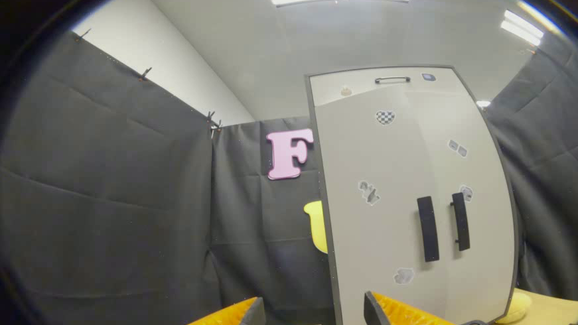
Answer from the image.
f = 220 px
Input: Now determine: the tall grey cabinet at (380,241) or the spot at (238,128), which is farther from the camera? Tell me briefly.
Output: The spot at (238,128), it's more distant.
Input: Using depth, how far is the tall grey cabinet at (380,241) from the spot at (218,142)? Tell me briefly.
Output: My estimate is 122.7 centimetres.
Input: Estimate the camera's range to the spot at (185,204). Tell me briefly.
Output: About 99.5 centimetres.
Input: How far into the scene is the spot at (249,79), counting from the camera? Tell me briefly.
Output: I'd say 262.4 centimetres.
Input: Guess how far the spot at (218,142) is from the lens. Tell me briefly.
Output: Around 137.4 centimetres.
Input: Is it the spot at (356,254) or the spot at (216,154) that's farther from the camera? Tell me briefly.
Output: The spot at (216,154) is further away.
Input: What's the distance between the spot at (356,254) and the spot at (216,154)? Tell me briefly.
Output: Roughly 114.3 centimetres in a straight line.
